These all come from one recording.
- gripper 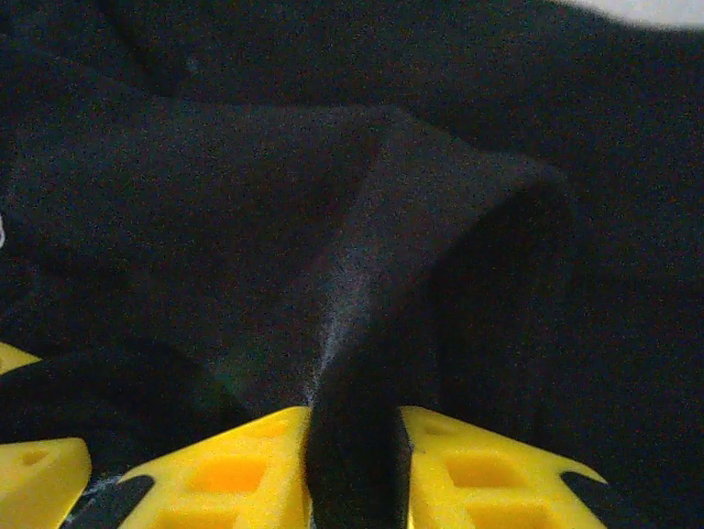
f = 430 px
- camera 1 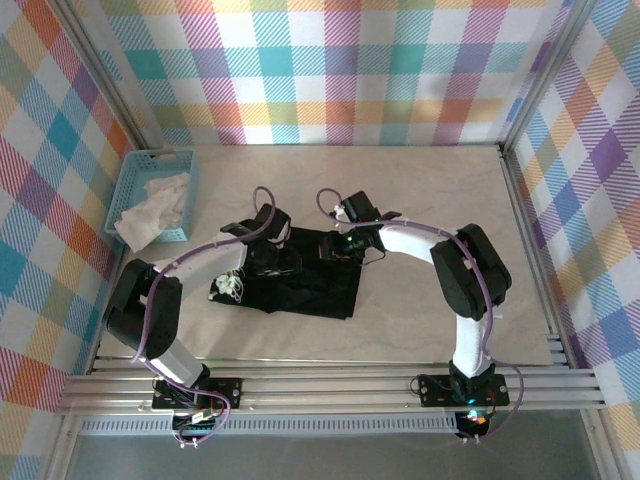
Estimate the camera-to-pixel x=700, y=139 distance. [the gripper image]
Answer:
~88 millimeters
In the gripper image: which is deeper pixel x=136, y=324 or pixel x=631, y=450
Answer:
Pixel x=136, y=324
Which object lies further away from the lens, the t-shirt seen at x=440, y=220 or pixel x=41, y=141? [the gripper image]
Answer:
Pixel x=41, y=141
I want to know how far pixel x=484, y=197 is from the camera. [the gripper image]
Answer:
~86 millimeters
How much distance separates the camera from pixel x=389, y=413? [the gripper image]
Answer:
~96 millimeters
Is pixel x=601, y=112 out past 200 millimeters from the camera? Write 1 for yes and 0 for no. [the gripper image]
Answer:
0
